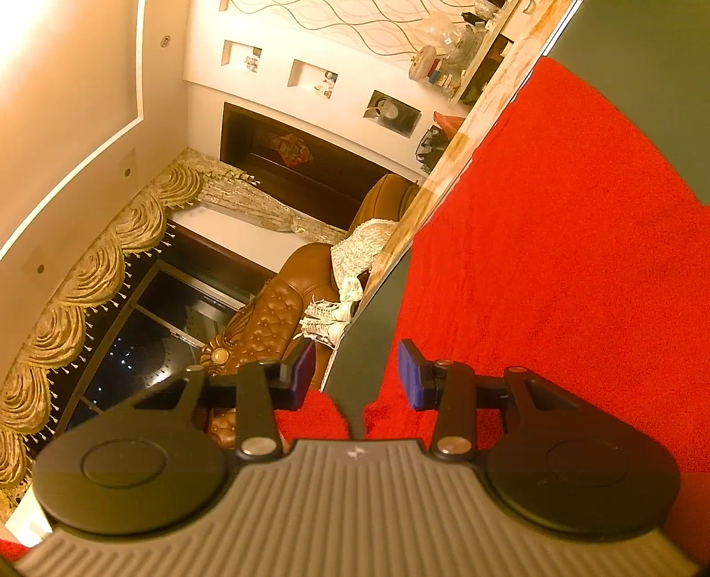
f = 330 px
Relative to the camera, point (581, 384) sits at a depth of 9 centimeters.
The distance from point (436, 29) to point (184, 264) is 315 centimeters.
Along the depth axis, point (184, 264) lies beyond point (194, 397) by 309 centimeters.
The z-distance from the camera to point (189, 395) is 7 centimeters.
distance from point (581, 384) to point (291, 243) is roughly 307 centimeters
The picture puts point (291, 243) at a depth of 306 centimeters.
